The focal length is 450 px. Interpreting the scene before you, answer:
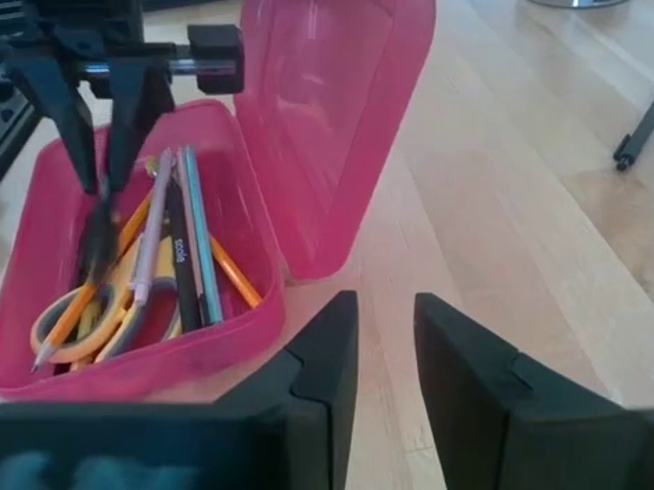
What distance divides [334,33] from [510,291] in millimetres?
156

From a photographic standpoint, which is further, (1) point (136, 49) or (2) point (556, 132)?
(2) point (556, 132)

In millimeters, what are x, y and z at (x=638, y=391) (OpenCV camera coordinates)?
(137, 65, 192)

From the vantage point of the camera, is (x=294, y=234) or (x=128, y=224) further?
(x=128, y=224)

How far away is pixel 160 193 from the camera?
0.974ft

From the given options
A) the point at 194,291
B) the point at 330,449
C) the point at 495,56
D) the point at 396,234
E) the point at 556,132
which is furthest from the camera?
the point at 495,56

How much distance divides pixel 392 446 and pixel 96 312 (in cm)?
16.6

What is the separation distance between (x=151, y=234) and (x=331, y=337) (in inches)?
8.48

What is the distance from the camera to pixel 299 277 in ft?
0.675

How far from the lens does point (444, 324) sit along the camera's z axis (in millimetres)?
86

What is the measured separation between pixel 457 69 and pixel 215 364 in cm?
34.4

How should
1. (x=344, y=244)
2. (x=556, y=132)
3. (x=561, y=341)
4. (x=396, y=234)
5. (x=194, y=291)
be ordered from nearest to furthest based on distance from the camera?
1. (x=344, y=244)
2. (x=561, y=341)
3. (x=194, y=291)
4. (x=396, y=234)
5. (x=556, y=132)

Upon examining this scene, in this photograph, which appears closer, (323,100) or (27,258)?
(323,100)

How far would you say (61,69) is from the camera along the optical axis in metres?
0.257

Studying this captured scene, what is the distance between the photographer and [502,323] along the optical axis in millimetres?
225

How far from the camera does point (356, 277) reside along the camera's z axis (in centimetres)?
25.9

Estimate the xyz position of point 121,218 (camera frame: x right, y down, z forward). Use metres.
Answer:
(-0.137, -0.018, 0.305)

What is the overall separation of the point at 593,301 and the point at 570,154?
13.0 cm

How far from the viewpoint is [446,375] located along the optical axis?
8.2cm

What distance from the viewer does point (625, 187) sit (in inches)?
11.05

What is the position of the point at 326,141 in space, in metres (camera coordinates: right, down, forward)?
(0.000, -0.043, 0.188)

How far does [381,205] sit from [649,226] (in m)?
0.160

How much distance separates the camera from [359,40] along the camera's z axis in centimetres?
15.7
